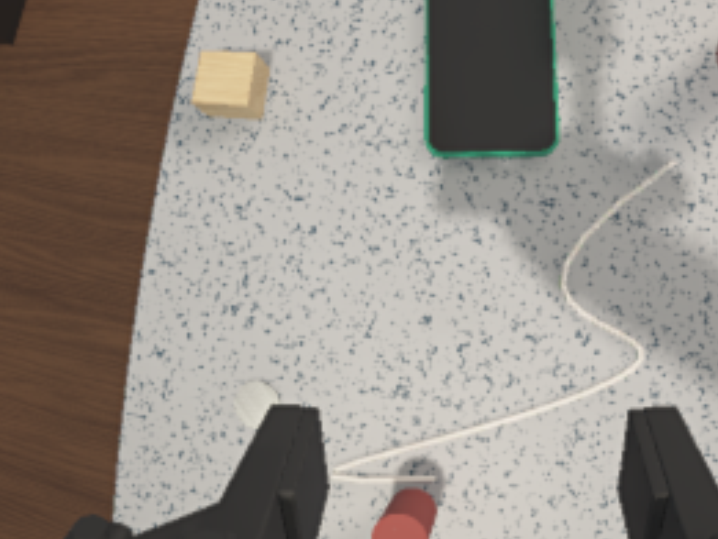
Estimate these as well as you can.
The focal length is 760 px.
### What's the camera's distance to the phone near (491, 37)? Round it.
38 centimetres

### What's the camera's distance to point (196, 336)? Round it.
41 centimetres

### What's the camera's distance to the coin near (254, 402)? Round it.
40 centimetres

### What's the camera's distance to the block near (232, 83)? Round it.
38 centimetres

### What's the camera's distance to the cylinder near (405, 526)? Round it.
33 centimetres

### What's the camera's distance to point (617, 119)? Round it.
37 centimetres

